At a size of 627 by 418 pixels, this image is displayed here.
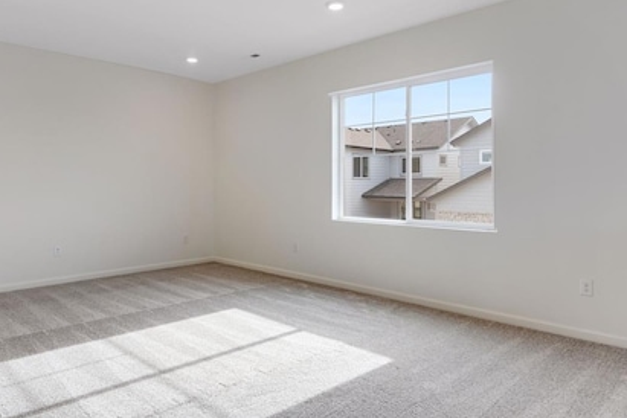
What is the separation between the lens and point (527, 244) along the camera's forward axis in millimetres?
3591

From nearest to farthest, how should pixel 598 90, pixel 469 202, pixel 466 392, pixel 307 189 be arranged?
pixel 466 392, pixel 598 90, pixel 469 202, pixel 307 189

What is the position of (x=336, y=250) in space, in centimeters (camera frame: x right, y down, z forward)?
(24, 46, 493)

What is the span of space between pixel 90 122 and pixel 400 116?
3612 millimetres

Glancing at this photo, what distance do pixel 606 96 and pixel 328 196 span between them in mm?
2691

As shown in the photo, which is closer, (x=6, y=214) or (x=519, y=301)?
(x=519, y=301)

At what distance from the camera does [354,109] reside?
4.89 meters

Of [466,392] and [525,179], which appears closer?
[466,392]

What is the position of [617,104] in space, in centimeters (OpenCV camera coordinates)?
(210, -74, 314)

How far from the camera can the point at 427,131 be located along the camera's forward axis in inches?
168

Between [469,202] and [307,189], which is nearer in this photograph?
[469,202]

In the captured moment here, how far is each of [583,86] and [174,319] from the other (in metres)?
3.66

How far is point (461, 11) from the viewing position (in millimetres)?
3791

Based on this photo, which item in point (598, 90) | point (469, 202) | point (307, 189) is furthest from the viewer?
point (307, 189)

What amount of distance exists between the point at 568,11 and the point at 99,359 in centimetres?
412

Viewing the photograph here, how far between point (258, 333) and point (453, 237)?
1.91 meters

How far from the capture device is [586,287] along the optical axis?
131 inches

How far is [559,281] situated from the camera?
3450 mm

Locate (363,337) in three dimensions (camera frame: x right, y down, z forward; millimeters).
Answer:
(361, 947, 3323)

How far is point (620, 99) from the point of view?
10.3ft

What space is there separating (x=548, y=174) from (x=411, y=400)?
2.10 m

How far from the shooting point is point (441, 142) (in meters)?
4.16

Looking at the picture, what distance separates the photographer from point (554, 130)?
11.2 ft
